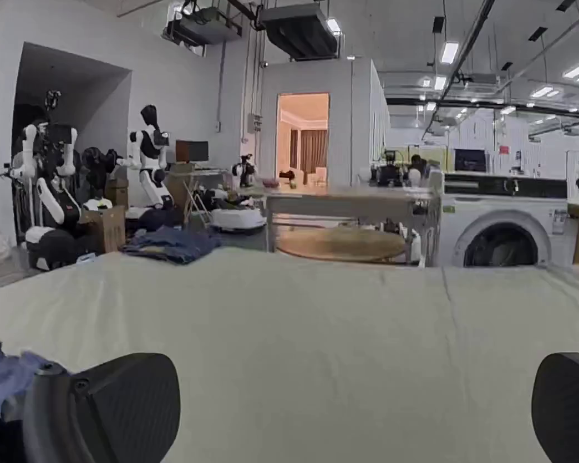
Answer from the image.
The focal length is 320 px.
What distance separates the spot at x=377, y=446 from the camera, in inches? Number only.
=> 10.7
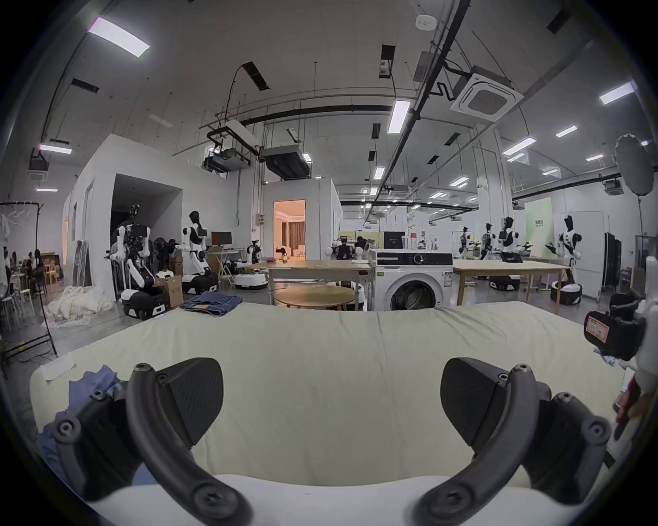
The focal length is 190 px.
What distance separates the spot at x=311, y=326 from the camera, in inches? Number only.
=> 28.9
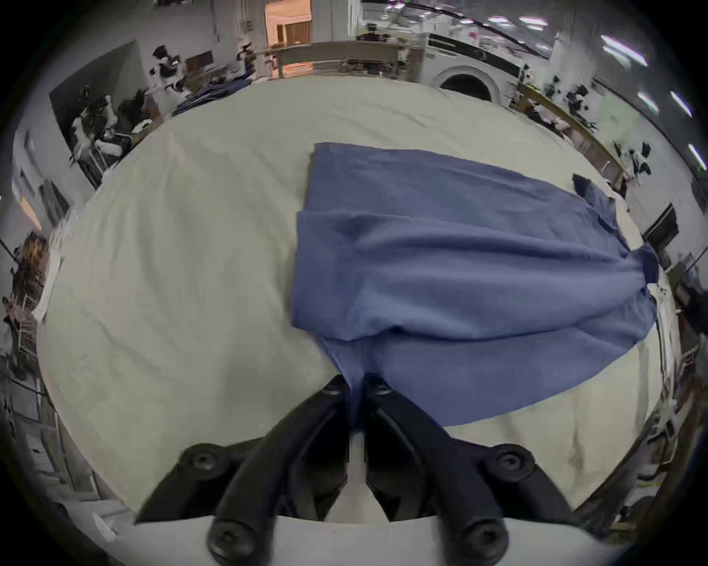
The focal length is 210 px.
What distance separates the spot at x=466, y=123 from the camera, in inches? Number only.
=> 11.4
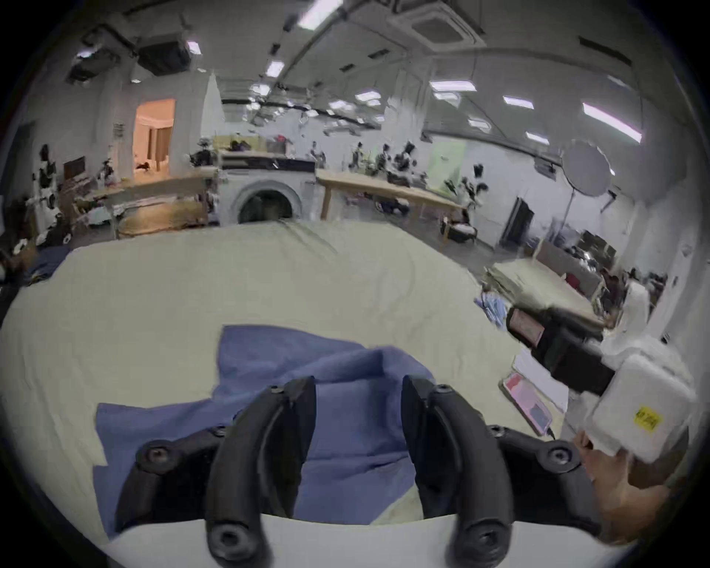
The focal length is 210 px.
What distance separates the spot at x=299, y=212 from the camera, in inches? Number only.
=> 50.2
